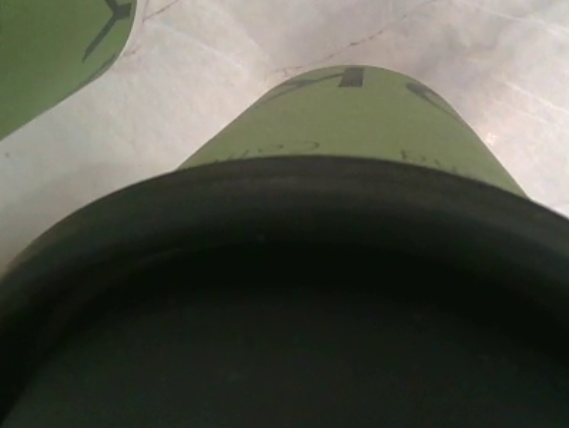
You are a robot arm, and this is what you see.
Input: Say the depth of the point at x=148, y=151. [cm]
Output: The depth is 20.1cm.
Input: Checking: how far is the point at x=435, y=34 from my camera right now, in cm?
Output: The camera is 16.9cm from the point at x=435, y=34.
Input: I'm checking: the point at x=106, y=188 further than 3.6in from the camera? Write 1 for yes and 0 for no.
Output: 1
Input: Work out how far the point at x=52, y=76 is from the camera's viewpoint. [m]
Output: Depth: 0.132m.
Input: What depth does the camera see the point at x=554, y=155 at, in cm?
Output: Close to 17.7cm.
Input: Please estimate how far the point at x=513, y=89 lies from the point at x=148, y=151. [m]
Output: roughly 0.121m
